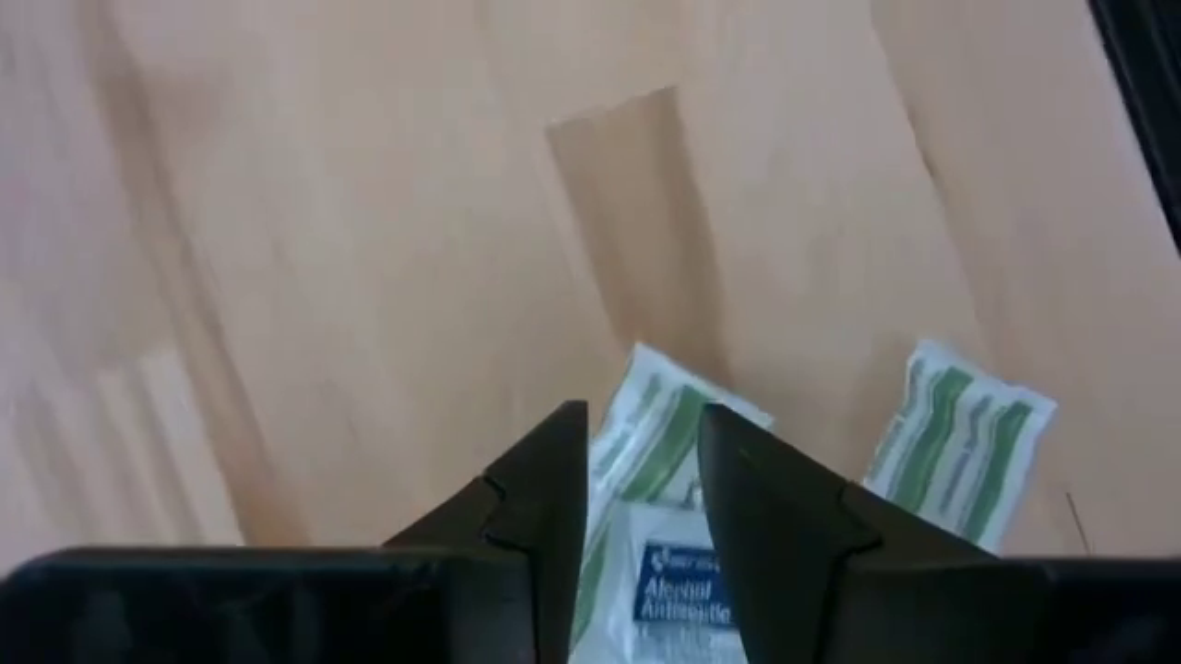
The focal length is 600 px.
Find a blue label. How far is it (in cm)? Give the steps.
Location: (678, 581)
Opposite edges: (684, 623), (691, 545)
Size in pixels = sqrt((691 - 684)**2 + (623 - 545)**2) = 78 px
Physical size ~ 1.7 cm
Distance = focal length * physical size / size in pixels = 600 * 1.7 / 78 = 13.1 cm
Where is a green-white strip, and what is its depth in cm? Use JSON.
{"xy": [650, 410], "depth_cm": 13.5}
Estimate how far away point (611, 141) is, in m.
0.141
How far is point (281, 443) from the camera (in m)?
0.135
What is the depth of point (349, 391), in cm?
13.7
